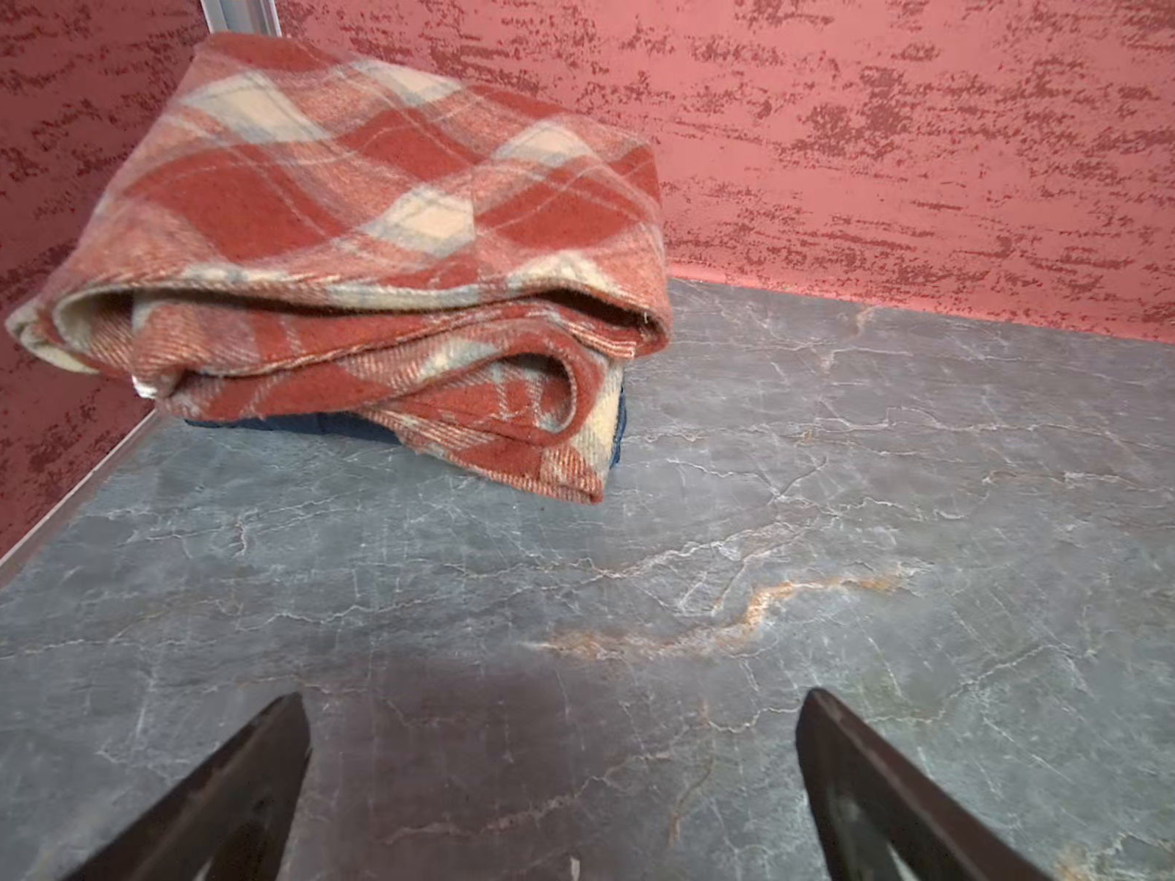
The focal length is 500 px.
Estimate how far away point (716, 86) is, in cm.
34.6
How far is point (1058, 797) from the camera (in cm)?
17.0
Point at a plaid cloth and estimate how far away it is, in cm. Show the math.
Pixel: (367, 236)
Endpoints: (102, 196), (666, 329)
Size in pixels = √((666 − 102)² + (329 − 196)²) = 579 px
Physical size ≈ 18.9 cm
Distance = focal length × physical size ÷ size in pixels = 500 × 18.9 ÷ 579 = 16.3 cm
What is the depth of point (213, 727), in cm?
16.8
